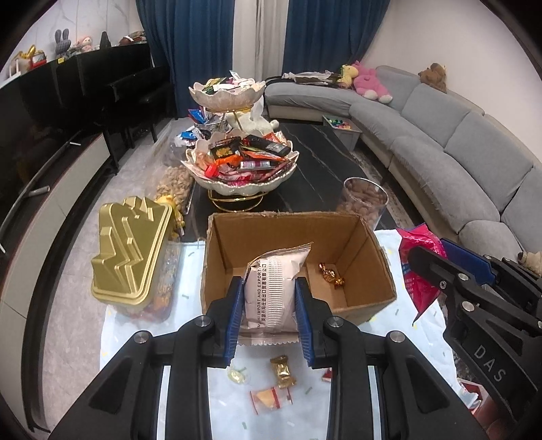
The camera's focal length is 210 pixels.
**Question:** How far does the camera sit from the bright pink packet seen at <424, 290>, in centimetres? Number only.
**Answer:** 10.6

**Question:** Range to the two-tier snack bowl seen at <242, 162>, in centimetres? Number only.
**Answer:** 43.9

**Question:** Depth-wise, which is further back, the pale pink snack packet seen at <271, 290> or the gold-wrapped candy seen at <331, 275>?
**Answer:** gold-wrapped candy

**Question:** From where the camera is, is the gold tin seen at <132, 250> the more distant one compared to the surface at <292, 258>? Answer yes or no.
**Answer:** yes

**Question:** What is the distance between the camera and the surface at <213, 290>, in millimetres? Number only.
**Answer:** 256

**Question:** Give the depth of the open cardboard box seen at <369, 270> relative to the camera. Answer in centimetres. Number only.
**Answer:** 28.6

